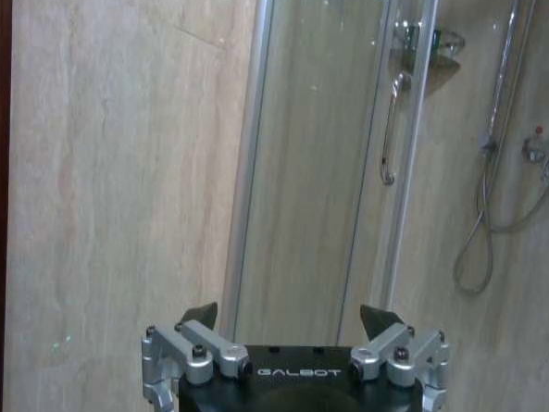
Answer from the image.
What's the distance to the spot at pixel [210, 184] from the camera position, in centimetres?
Answer:
Roughly 80.8 cm.
Distance of the spot at pixel [44, 343] from the lens, in centimetres?
Answer:
61.4 cm or so.
Kindly provide the distance between the spot at pixel [210, 184] and the spot at pixel [488, 405]. (in centimetres)
Answer:
117.3 cm
Please identify which of the spot at pixel [141, 56] and the spot at pixel [488, 405] is nearest the camera.
Answer:
The spot at pixel [141, 56] is nearer the lens.
What's the z-distance of the spot at pixel [460, 365] from the camera, in centimetres?
Answer:
Estimated at 116.4 cm.
How far would I have to move to get from the spot at pixel [495, 31] to the spot at pixel [44, 343] in a straight line, in centimetres?
Answer:
Close to 158.4 cm.
what is distance of the spot at pixel [480, 260] to the camera
(in centimetres)
Answer:
113.3 cm or so.
how far is the spot at pixel [460, 365] from the spot at pixel [141, 56] in real life
(in centimetres)
Answer:
The distance is about 134.9 cm.
